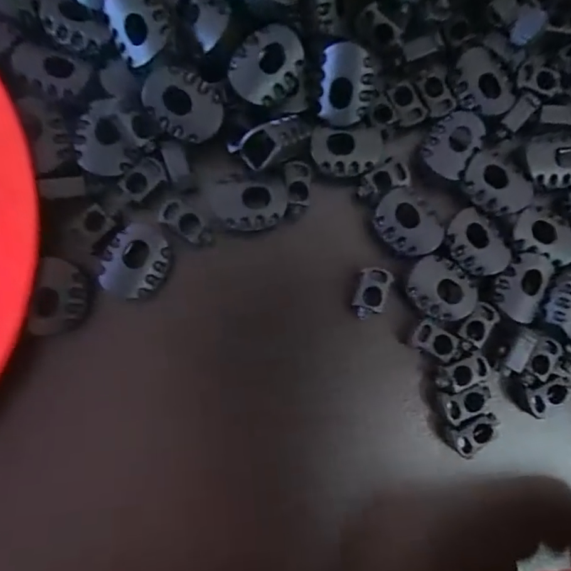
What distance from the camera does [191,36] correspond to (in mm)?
125

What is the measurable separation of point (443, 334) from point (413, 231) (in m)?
0.032

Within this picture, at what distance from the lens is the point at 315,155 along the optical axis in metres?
0.136

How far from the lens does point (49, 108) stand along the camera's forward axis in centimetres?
12.9

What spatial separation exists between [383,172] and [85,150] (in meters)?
0.087

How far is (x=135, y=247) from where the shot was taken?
0.129 m

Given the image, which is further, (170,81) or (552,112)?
(552,112)

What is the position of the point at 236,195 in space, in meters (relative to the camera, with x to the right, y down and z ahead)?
(-0.014, -0.026, 0.133)

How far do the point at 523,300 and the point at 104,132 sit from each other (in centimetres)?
13.2

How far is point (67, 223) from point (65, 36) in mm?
53

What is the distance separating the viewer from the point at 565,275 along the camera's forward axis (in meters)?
0.140

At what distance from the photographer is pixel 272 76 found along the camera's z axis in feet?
0.419

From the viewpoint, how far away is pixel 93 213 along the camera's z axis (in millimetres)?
132

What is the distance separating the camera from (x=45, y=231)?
127 millimetres

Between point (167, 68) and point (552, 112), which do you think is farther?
point (552, 112)

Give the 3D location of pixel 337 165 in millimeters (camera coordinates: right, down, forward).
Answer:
(16, -36, 138)

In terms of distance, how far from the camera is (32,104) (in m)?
0.128

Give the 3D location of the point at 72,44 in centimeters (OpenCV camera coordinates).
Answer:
(-6.0, -6.8, 13.1)

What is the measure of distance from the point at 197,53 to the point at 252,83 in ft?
0.055
